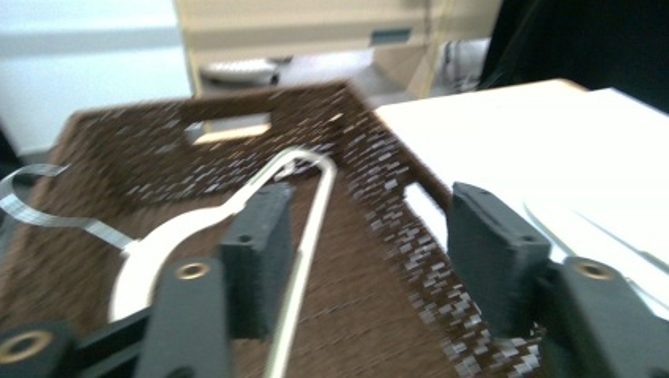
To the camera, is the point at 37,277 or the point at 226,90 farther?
the point at 226,90

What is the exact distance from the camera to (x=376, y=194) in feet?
1.122

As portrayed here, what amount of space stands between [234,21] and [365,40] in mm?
585

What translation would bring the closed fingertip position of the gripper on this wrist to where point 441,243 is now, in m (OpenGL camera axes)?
(0.071, -0.035, -0.147)

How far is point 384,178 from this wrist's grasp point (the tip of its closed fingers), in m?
0.212

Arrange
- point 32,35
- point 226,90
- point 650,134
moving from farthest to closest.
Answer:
1. point 226,90
2. point 32,35
3. point 650,134

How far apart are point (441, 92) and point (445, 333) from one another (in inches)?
73.51

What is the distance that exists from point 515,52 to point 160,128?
1562 mm

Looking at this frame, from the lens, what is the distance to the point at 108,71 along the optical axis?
46.68 inches

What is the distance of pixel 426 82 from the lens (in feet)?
6.019

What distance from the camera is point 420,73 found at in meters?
1.849

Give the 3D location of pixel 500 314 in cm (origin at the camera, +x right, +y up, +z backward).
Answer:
(3.7, -2.8, -7.5)

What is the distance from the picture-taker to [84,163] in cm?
28.0

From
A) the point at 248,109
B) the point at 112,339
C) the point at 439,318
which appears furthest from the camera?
the point at 248,109

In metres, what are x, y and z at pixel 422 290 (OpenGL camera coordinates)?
(0.076, -0.088, -0.291)

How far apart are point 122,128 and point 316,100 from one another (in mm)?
188

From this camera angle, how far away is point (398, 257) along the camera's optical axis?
0.318 metres

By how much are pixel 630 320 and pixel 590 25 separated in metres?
1.593

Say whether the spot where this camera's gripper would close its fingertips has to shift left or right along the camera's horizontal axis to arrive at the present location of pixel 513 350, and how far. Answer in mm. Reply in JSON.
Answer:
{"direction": "right", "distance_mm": 101}

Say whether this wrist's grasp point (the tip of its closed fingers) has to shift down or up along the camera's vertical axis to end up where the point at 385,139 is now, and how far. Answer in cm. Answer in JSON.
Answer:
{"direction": "up", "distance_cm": 5.0}

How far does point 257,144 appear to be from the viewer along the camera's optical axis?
1.221ft

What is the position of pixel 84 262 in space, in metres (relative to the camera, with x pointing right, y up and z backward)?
(-0.187, -0.056, -0.254)

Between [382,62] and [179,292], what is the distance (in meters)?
2.258

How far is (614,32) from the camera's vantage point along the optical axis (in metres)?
1.158

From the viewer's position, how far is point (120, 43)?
115.3cm

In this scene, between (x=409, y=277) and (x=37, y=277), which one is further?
(x=409, y=277)
